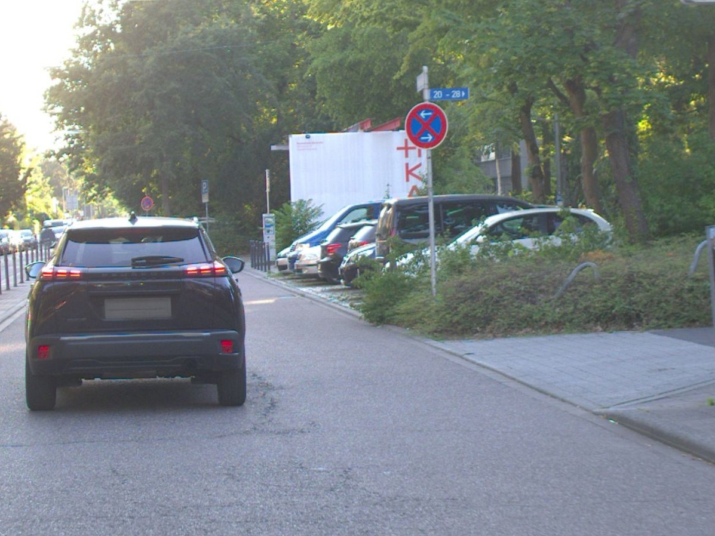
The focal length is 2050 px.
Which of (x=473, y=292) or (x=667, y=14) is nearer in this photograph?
(x=473, y=292)

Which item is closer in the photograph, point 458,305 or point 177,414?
point 177,414

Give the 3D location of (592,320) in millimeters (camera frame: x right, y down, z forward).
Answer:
(2683, 592, 23430)

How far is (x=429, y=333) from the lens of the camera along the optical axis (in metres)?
25.7

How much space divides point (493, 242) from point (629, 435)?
1339cm

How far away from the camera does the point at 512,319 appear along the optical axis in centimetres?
2447

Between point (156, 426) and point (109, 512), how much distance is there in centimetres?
448

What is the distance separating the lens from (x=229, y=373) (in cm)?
1555

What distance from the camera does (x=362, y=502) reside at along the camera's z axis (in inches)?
432

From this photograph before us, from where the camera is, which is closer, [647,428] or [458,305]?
[647,428]

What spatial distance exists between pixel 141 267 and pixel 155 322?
17.2 inches

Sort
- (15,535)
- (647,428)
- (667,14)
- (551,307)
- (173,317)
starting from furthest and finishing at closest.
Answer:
(667,14) > (551,307) > (173,317) > (647,428) > (15,535)

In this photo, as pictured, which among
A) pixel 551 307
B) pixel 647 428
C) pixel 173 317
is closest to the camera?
pixel 647 428

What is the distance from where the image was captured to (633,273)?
23.7m

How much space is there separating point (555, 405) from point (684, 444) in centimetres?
306

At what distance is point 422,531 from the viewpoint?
10.0 m

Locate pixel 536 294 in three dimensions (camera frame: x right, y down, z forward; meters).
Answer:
(2.14, 0.31, 24.51)

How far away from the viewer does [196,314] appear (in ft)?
50.9

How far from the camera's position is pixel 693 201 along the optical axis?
93.7ft

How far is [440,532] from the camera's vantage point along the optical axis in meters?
9.92

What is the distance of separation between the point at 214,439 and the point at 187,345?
4.66ft

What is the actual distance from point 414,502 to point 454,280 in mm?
15740

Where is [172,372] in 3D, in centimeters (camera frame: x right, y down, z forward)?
(-139, 79, 1540)
